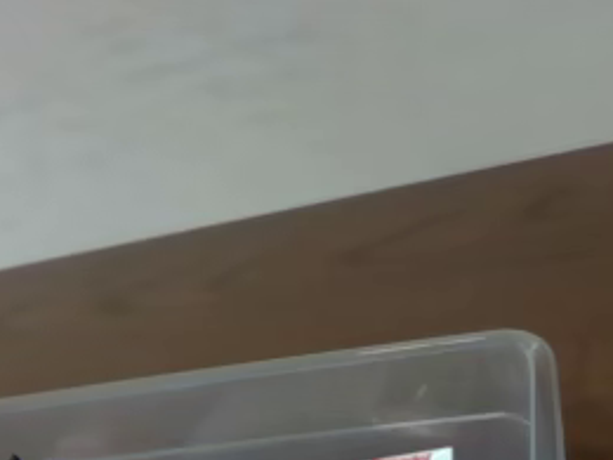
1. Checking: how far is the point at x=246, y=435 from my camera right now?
11.4 in
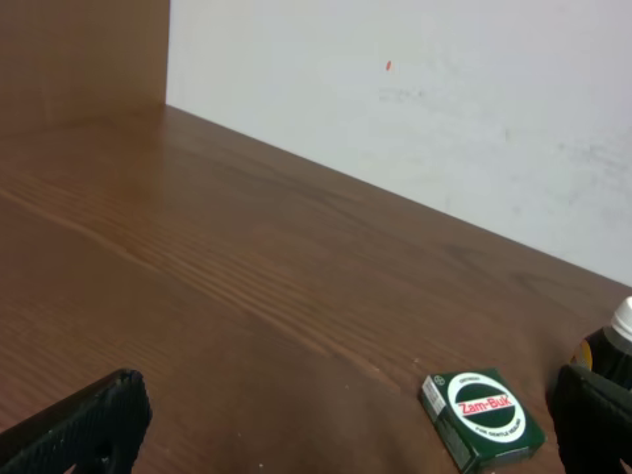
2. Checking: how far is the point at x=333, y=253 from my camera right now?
18.2 in
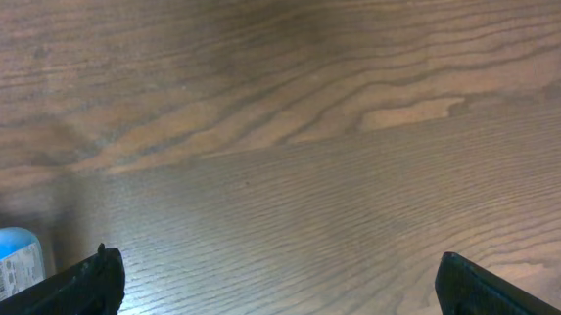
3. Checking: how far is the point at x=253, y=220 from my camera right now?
10.8 in
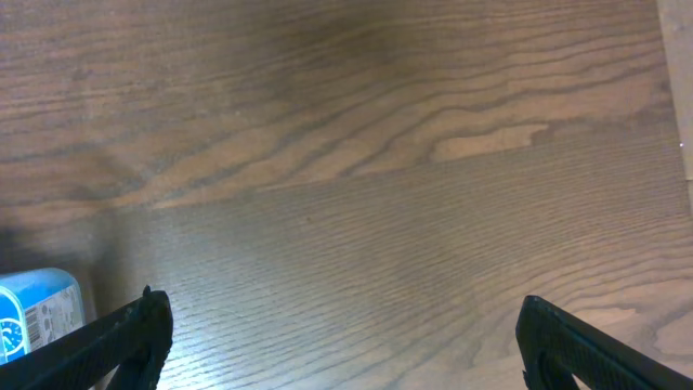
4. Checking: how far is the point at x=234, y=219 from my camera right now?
10.3 in
